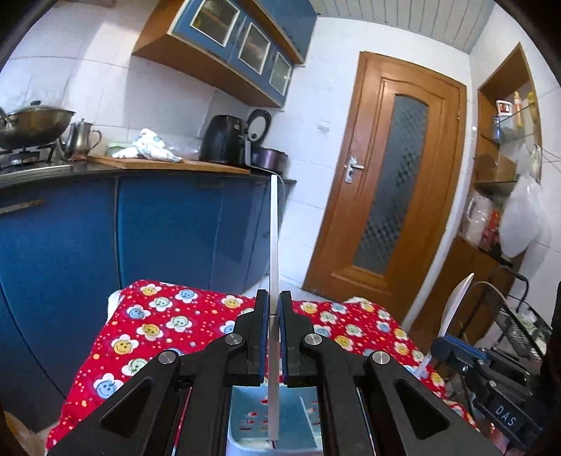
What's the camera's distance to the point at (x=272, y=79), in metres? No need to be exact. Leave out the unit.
1.15
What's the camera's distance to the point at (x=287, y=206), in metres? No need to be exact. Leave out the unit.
1.59
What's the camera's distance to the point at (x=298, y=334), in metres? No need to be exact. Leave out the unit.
0.09
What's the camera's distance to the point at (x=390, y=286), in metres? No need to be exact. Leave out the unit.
1.39
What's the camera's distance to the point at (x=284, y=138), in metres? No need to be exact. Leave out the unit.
1.48
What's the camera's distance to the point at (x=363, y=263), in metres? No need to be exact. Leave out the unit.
1.44
